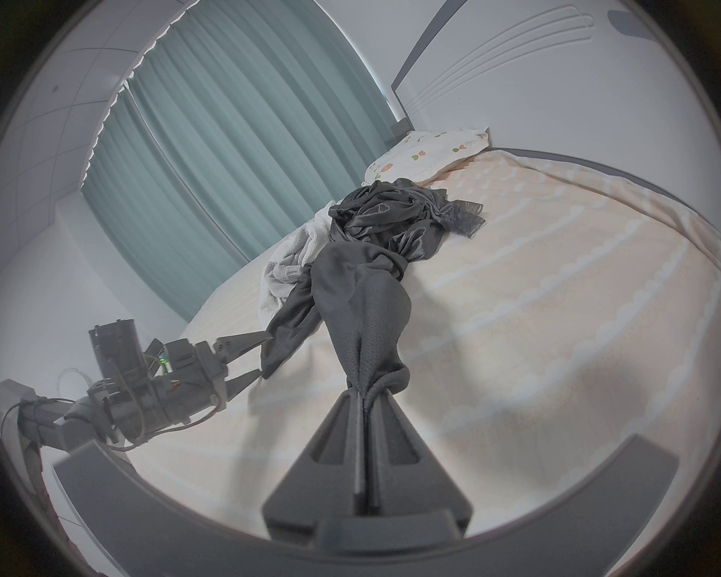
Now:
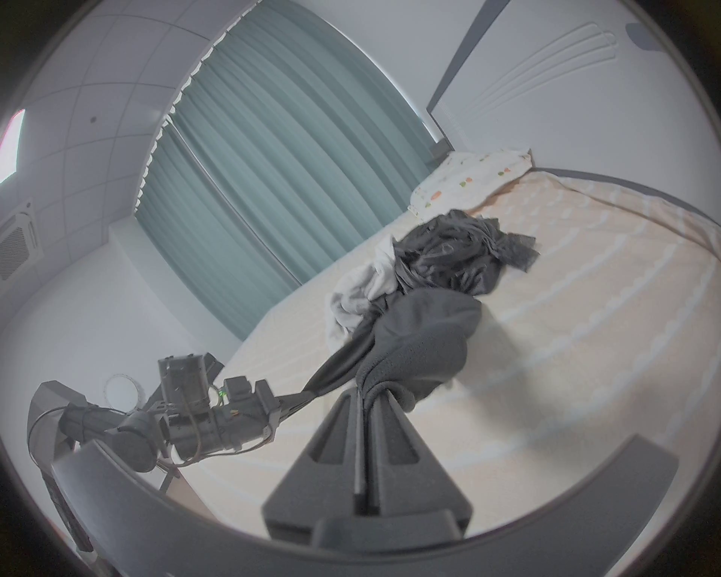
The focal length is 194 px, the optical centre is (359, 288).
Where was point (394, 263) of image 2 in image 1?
[330, 228]
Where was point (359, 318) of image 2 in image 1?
[292, 286]
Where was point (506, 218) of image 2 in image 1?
[455, 190]
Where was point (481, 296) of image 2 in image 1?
[419, 261]
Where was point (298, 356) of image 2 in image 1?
[234, 332]
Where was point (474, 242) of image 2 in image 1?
[415, 204]
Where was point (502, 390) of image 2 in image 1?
[436, 360]
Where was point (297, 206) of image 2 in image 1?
[248, 178]
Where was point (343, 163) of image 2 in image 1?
[299, 135]
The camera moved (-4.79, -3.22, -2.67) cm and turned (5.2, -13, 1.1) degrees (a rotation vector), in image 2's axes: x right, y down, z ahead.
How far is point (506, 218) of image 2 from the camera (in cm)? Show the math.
In image 1: (455, 190)
Lens distortion: too large to triangulate
Estimated depth ≈ 39.9 cm
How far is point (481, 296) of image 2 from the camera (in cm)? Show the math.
In image 1: (419, 261)
Lens distortion: too large to triangulate
Estimated depth ≈ 29.4 cm
